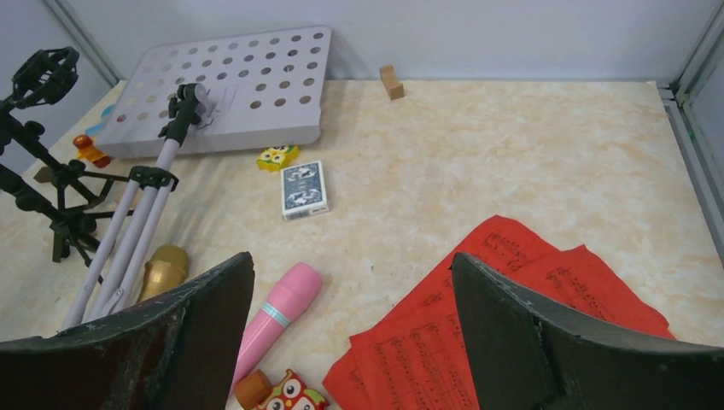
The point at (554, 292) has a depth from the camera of 40 cm.
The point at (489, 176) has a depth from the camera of 52 cm.
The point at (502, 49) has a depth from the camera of 64 cm.
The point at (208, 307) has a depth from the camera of 10 cm.
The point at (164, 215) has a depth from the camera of 57 cm.
